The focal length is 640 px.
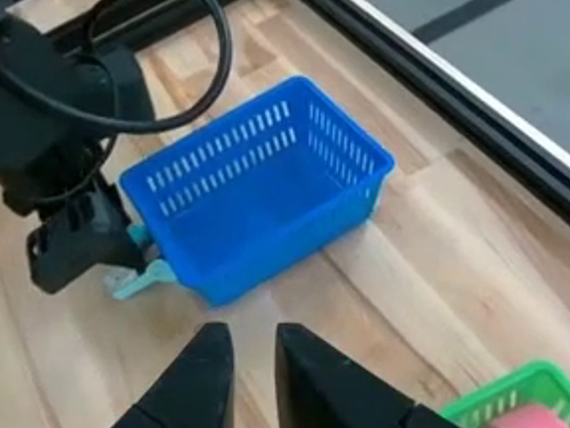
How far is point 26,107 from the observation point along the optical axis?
0.905ft

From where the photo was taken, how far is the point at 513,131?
473 mm

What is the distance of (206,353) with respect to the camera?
90mm

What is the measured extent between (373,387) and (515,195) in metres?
0.405

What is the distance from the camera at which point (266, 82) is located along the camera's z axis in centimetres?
56.6

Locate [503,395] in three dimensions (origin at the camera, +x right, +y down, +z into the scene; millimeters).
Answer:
(105, 88, 321)

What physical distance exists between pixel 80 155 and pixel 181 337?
0.533 feet

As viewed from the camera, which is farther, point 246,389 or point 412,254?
point 412,254

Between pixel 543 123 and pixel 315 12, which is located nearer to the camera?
pixel 315 12

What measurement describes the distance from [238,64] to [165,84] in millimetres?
69

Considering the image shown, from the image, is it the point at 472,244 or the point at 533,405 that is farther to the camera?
the point at 472,244

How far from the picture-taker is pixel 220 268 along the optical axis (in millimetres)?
400

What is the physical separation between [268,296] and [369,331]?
0.071 m

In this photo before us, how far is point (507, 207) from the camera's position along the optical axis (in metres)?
0.454

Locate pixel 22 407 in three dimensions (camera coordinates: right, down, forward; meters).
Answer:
(-0.175, 0.129, 0.407)

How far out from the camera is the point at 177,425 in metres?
0.068

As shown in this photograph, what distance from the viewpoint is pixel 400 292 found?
1.394 ft

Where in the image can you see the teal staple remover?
(135,276)
